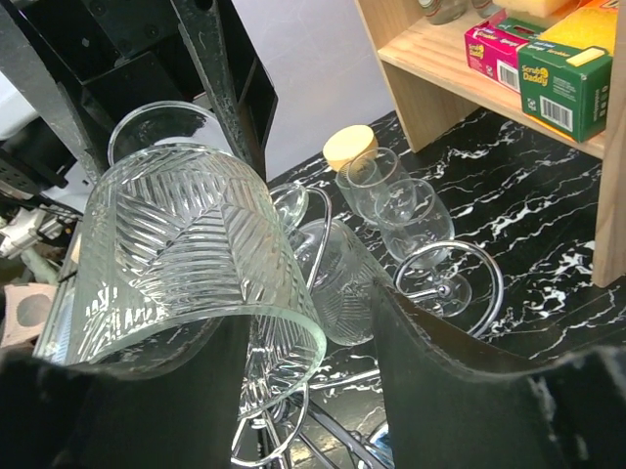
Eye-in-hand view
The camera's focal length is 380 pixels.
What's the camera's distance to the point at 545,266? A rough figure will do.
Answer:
49 cm
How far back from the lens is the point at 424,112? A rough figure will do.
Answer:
67 cm
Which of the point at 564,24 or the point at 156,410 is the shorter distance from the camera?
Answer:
the point at 156,410
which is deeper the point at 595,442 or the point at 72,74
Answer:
the point at 72,74
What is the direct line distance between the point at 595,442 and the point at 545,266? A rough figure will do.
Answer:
52 cm
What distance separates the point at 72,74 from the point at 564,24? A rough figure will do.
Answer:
36 cm
